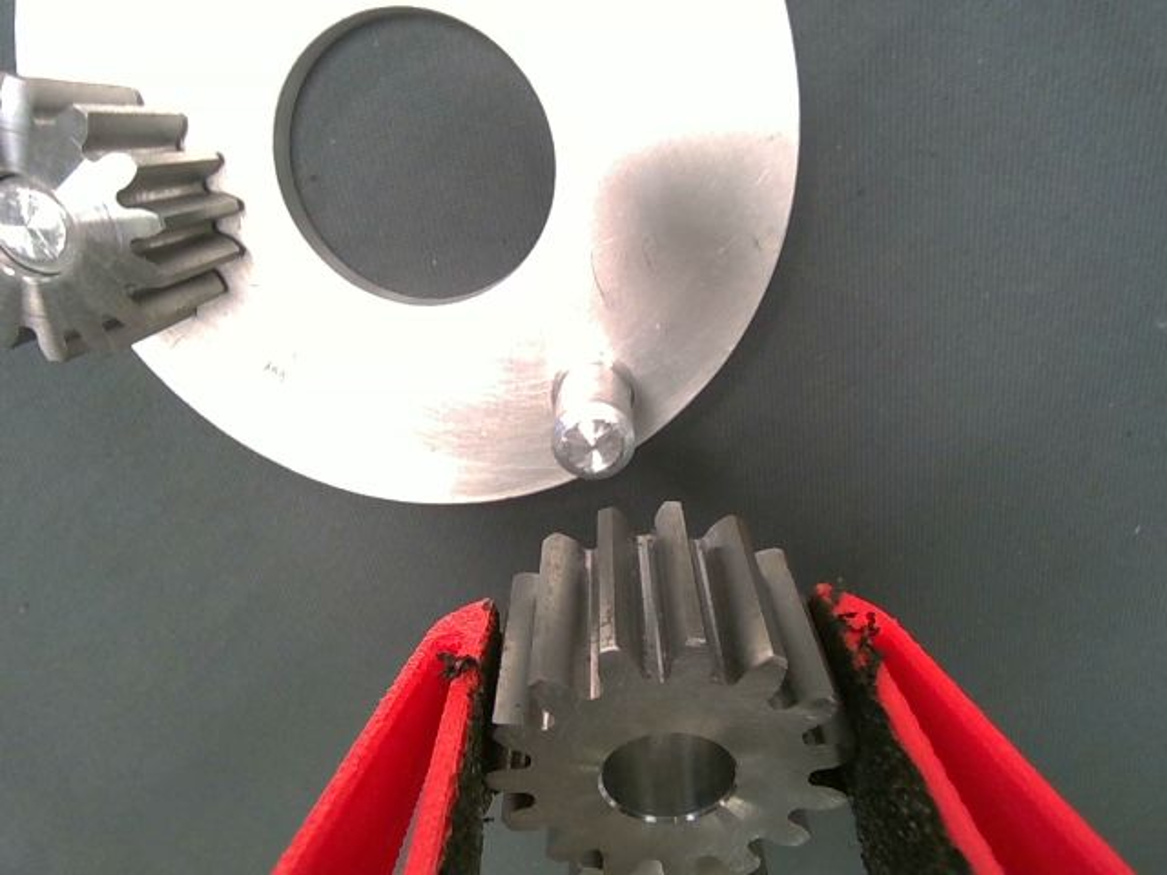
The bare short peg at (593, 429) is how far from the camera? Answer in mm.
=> 119mm.
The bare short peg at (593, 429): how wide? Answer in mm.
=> That'd be about 14mm.
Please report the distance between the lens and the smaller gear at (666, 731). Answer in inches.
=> Looks like 3.0in.
